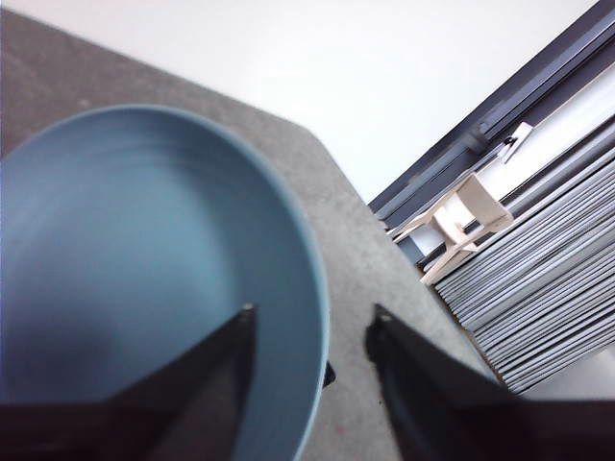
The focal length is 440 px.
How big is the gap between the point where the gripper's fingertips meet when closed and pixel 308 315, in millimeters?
51

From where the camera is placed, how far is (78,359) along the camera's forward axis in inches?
8.73

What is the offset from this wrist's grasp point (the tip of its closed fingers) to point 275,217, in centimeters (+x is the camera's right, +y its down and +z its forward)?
(-1.8, -3.3, 7.0)

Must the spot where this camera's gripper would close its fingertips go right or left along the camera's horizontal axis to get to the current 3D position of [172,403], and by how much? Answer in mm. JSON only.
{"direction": "left", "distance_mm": 26}

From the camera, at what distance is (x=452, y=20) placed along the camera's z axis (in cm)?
88.6

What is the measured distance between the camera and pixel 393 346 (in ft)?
0.36

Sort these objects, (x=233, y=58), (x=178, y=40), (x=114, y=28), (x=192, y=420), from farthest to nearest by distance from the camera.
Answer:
(x=233, y=58) → (x=178, y=40) → (x=114, y=28) → (x=192, y=420)

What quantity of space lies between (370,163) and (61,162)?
3.470ft

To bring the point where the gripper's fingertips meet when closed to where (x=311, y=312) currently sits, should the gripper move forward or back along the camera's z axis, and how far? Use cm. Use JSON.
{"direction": "forward", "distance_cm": 4.9}

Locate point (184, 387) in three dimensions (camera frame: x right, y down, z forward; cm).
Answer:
(-2.5, 3.0, 8.5)

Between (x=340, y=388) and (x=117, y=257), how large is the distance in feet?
0.97

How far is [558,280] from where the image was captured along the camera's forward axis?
116.99 inches

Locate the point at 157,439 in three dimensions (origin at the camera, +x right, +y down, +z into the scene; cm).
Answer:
(-2.6, 3.4, 7.1)

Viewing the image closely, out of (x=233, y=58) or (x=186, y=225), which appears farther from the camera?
(x=233, y=58)

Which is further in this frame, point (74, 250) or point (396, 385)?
point (74, 250)

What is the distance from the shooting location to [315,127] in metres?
0.94

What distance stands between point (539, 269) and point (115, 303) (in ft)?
10.61

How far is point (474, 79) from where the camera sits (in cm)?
114.7

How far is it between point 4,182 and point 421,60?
89.0cm

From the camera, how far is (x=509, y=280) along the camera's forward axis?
122.63 inches

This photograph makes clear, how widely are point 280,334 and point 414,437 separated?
9.9cm

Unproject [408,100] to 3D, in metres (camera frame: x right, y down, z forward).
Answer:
(0.228, -0.317, 1.059)

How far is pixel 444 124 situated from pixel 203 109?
2.800 ft

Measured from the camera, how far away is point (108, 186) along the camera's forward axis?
0.24m

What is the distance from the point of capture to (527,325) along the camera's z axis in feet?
10.26

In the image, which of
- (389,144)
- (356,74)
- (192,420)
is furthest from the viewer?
(389,144)

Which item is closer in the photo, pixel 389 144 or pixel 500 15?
pixel 500 15
